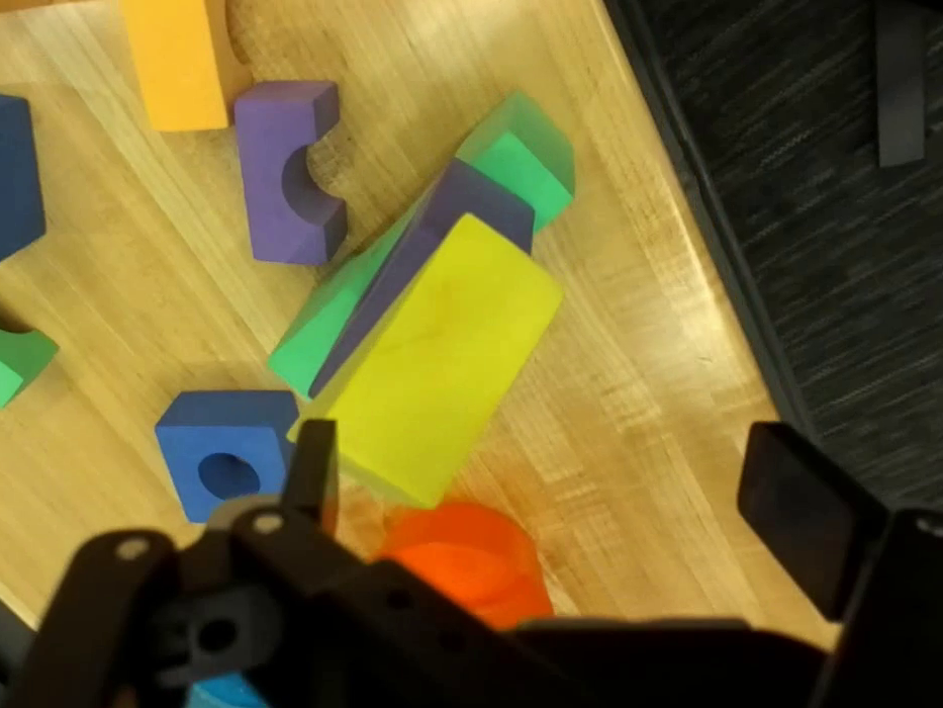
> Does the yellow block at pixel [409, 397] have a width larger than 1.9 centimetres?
Yep
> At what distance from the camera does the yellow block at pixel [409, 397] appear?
About 19.3 centimetres
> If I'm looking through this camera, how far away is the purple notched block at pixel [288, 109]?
About 31.6 centimetres
